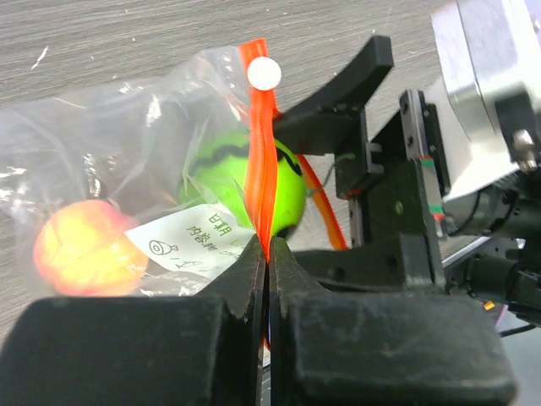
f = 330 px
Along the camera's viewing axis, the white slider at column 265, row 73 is 163 mm out.
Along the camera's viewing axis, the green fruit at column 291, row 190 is 192 mm out.
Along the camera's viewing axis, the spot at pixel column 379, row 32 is 429 mm out.
